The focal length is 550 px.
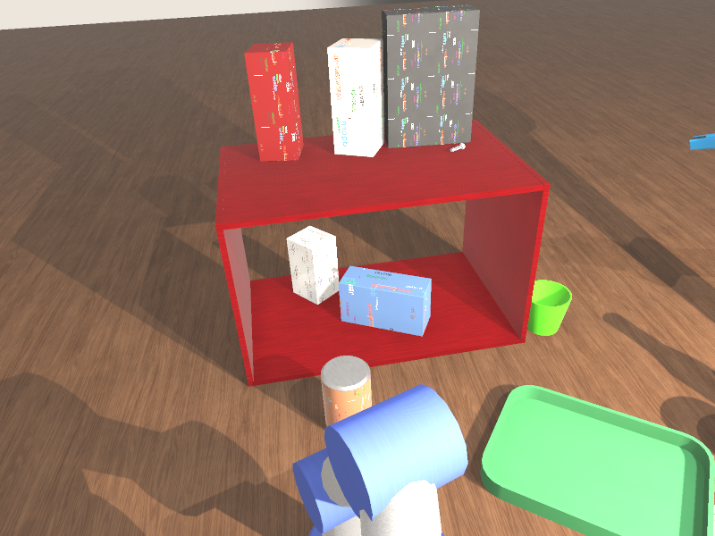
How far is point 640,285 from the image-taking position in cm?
115.4

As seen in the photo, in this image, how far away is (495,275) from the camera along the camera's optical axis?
3.590 ft

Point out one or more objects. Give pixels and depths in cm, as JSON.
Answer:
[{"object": "tray", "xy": [598, 468], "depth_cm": 78.7}, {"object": "can", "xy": [345, 388], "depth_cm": 79.5}, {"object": "cup", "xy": [545, 315], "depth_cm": 100.0}, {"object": "box", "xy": [314, 263], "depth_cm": 107.6}]

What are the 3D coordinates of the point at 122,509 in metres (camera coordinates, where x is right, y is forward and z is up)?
(-0.325, 0.769, -0.335)

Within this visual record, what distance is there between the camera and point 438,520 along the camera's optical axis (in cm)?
40.6

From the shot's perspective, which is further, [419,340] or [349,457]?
[419,340]

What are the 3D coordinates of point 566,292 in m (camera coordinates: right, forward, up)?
(0.387, 1.028, -0.046)

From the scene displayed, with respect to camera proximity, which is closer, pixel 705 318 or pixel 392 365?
pixel 392 365

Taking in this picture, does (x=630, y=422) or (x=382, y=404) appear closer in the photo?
(x=382, y=404)

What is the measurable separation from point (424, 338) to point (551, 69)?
6.833ft

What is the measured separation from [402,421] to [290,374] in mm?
574

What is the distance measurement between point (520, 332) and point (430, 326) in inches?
6.50

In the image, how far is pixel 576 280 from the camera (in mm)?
1180

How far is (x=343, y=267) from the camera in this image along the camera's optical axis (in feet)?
4.137

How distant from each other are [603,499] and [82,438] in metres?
0.779

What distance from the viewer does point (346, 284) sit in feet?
3.373

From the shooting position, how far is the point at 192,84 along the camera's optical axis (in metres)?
2.681

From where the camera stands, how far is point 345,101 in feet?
3.049
